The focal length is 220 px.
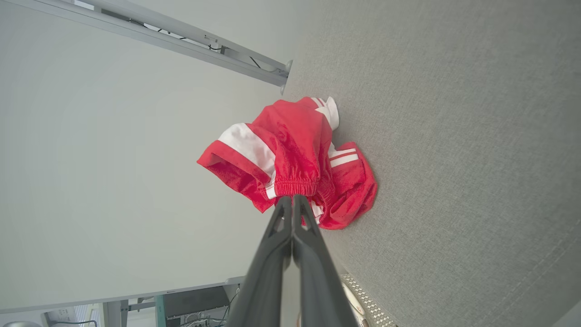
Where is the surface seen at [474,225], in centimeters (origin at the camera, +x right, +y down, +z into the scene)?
(14.2, 3.3, 16.9)

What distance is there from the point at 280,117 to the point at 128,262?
0.914m

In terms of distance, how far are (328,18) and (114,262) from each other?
3.306ft

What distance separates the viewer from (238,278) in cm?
113.5

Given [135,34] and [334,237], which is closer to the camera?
[334,237]

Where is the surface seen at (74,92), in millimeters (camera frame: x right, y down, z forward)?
(-534, -222, 528)

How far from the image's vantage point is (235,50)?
64.5 centimetres

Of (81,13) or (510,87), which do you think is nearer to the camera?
(510,87)

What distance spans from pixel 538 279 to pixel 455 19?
209 mm

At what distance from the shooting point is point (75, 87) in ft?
1.719

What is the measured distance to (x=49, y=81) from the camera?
0.495 m

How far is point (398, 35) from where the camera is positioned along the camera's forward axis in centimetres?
22.4

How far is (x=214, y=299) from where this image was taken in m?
1.699

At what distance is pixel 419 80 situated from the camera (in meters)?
0.204

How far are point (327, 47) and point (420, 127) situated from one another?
20.3cm

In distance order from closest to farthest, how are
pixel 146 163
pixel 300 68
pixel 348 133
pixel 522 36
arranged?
pixel 522 36
pixel 348 133
pixel 300 68
pixel 146 163

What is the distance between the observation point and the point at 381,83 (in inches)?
9.41

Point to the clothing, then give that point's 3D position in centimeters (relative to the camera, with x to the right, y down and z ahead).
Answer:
(295, 154), at (0.5, -3.1, 24.4)
